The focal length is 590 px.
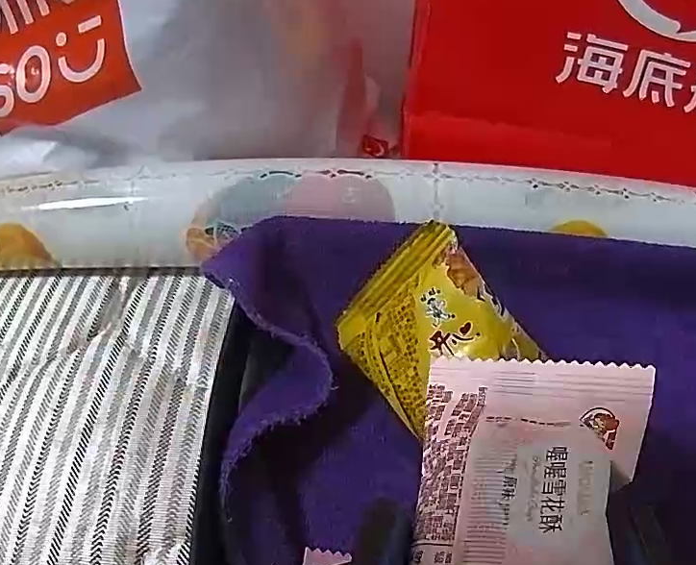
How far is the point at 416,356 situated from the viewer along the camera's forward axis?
0.560ft

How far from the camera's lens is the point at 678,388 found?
0.203 meters

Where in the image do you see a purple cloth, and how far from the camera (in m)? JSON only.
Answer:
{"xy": [695, 331], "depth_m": 0.224}

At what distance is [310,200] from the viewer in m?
0.227

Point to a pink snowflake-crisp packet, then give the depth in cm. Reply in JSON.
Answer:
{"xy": [522, 514], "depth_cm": 10.2}

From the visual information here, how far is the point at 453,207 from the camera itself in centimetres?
22.8

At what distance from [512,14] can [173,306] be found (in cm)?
19.0

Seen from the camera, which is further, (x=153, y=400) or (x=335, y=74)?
(x=335, y=74)

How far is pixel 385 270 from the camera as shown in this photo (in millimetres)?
181

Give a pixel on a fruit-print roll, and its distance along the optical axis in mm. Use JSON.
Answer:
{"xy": [118, 216], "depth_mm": 232}

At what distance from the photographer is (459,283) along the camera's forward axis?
162 mm

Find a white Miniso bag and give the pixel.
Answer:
(41, 5)

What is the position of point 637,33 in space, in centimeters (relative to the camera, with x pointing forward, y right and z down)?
(22.9, 12.2, -11.9)

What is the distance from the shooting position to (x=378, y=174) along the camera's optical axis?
23.2 centimetres

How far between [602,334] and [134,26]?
22.7cm

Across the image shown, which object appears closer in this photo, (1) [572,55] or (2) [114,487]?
(2) [114,487]

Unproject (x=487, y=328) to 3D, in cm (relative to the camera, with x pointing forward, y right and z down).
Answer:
(16.3, 3.9, 1.3)

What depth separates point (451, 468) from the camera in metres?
0.110

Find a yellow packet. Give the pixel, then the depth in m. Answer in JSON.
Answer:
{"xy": [426, 312], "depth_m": 0.167}

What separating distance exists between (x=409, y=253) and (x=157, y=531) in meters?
0.116

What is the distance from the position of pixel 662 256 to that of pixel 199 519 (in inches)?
8.05

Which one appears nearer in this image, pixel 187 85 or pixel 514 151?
pixel 187 85
